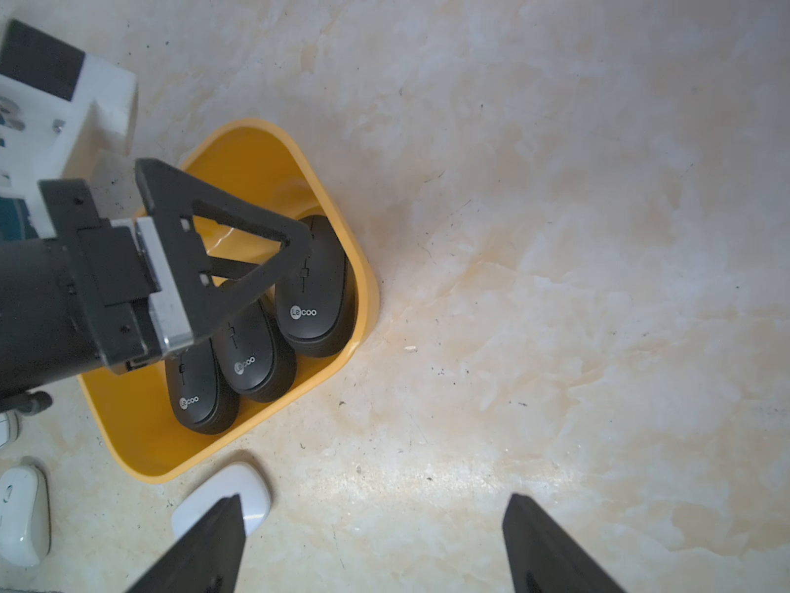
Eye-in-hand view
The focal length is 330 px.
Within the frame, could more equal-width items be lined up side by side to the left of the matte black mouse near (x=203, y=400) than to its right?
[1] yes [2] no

[2] no

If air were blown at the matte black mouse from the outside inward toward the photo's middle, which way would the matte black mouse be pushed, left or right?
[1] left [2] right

[2] right

